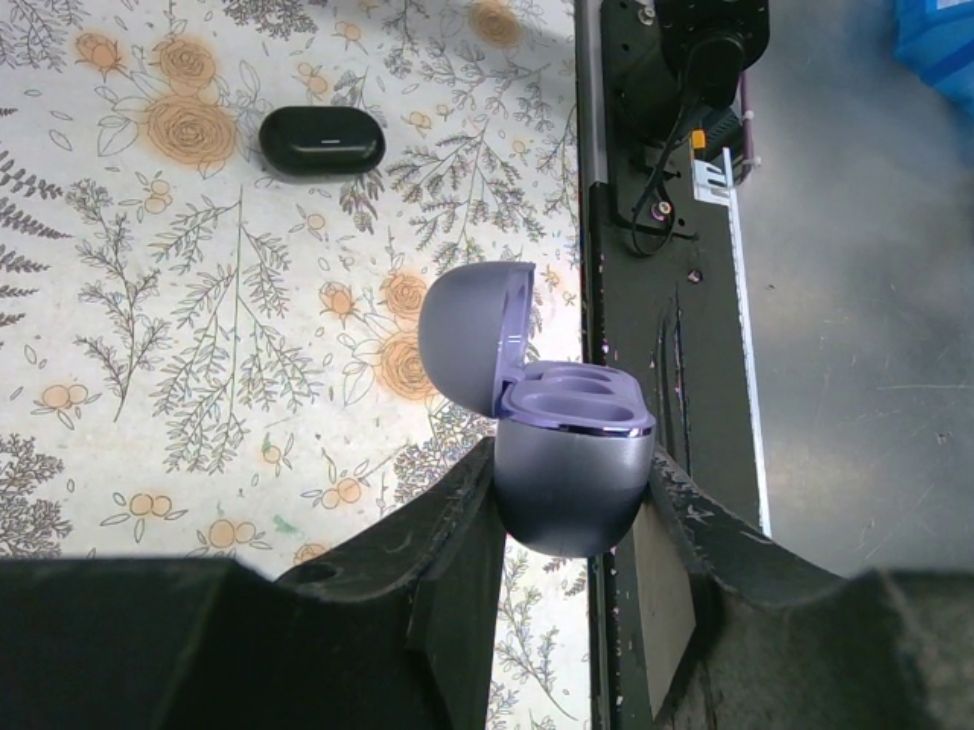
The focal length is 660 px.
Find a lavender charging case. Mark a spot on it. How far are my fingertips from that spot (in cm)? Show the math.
Where the fingertips would meet: at (568, 454), depth ≈ 14.9 cm
Lavender charging case: at (572, 440), depth ≈ 10.6 cm
Forward = object depth − fingertip depth = 10.6 − 14.9 = -4.3 cm
Right of the fingertips ≈ 0.1 cm
Down from the fingertips ≈ -0.8 cm
Straight-line distance = √(forward² + right² + down²) = √((-4.3)² + 0.1² + (-0.8)²) = 4.4 cm
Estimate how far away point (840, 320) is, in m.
0.549
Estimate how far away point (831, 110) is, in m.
0.618
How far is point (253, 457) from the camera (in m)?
0.323
